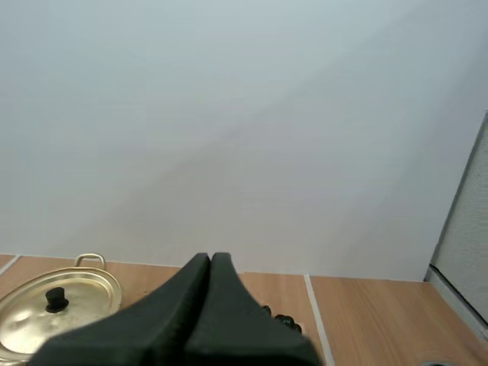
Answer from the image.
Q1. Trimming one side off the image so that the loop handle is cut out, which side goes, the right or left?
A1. left

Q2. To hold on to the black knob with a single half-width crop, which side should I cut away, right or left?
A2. right

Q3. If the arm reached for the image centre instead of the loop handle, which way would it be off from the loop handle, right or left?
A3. right

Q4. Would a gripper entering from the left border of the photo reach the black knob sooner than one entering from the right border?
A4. yes

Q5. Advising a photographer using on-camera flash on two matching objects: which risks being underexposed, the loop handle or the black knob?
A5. the loop handle

